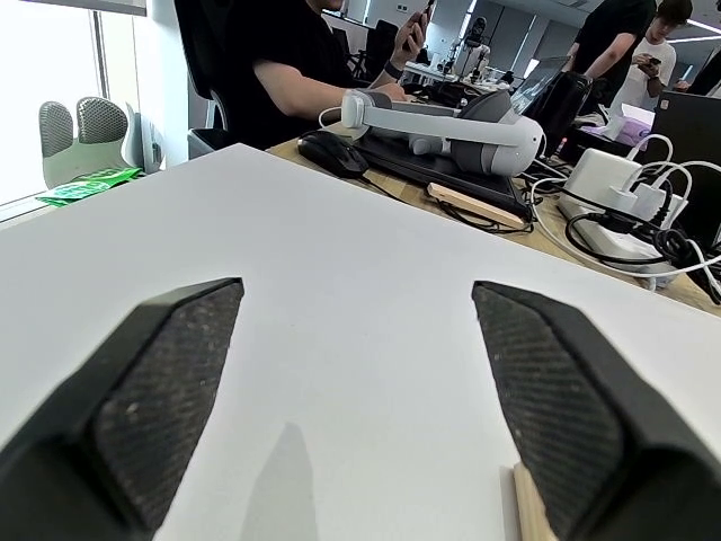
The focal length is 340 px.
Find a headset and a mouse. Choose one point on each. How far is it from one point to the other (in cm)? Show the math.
Headset: pixel (489, 140), depth: about 45.6 cm
Mouse: pixel (321, 145), depth: about 45.7 cm
Gap across the image: about 22.4 cm
Depth gap = 45.7 - 45.6 = 0.1 cm
Straight-line distance = sqrt(gap across the image^2 + depth gap^2) = sqrt(22.4^2 + 0.1^2) = 22.4 cm
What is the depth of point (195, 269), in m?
0.225
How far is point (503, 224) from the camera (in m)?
0.449
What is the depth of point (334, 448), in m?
0.152
